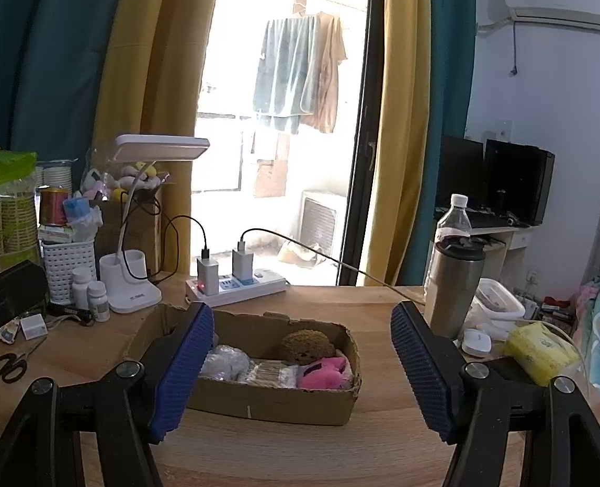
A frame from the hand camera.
Query: What distance separates the brown plush seen at column 305, row 345 from the camera (cm)? Answer in JSON.
Result: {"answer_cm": 39.2}
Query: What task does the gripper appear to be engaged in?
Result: The gripper appears to be approaching an open box on the table to handle the items inside it.
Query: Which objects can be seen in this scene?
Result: The scene includes a desk lamp, a power strip, an open cardboard box with soft items, a metallic tumbler, a plastic bottle, scissors, curtains and a dark monitor.
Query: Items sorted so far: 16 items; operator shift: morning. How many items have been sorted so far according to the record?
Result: According to the record, 16 items have been sorted so far.
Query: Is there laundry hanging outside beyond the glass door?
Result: Yes, laundry is hanging outside beyond the glass door.
